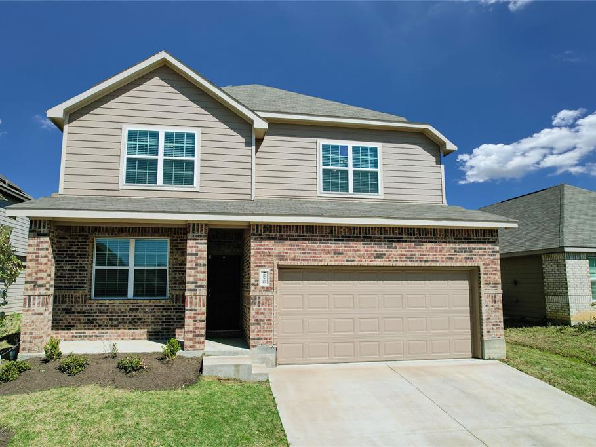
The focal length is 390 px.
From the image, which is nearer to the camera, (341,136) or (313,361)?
(313,361)

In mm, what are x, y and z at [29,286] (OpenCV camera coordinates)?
(-5779, 1362, 8250)

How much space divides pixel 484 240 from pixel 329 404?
19.4ft

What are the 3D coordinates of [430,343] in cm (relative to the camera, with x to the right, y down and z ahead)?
(321, 291, 964)

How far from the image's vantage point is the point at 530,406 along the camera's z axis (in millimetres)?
6867

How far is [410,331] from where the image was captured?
31.4ft

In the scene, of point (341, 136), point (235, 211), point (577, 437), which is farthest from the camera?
point (341, 136)

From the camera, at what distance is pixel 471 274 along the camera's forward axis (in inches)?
395

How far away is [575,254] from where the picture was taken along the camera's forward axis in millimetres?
14233

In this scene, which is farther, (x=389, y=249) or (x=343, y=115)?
(x=343, y=115)

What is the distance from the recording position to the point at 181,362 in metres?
7.98

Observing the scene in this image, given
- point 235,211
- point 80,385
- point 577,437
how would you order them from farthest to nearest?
point 235,211 > point 80,385 > point 577,437

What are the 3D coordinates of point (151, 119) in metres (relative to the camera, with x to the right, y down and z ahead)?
(-3.93, -2.78, 10.34)

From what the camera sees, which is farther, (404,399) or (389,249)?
(389,249)

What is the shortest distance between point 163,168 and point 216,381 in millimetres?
5548

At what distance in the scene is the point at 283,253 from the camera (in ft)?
29.6

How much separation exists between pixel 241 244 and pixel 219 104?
3.93m

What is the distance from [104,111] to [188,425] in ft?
26.9

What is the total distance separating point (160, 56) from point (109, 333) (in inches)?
288

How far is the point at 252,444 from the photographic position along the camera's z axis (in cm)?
528

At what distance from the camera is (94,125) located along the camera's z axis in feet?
33.0

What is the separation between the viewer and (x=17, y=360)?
787 cm

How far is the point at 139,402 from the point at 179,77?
8.18 metres
